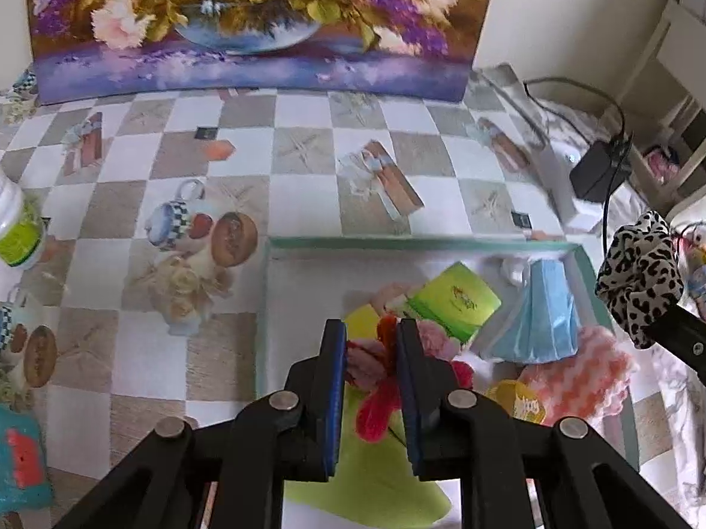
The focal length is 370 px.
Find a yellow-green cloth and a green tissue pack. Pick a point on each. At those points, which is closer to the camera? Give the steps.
Yellow-green cloth: pixel (368, 478), depth ~ 18.8 cm
Green tissue pack: pixel (455, 301), depth ~ 24.1 cm
Compare the depths: 18.8 < 24.1
Closer to the camera: yellow-green cloth
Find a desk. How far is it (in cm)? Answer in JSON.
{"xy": [308, 178], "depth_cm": 34.1}
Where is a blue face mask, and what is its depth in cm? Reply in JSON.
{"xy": [539, 322], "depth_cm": 23.6}
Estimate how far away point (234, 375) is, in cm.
23.5
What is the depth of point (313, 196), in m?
0.330
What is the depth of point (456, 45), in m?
0.408
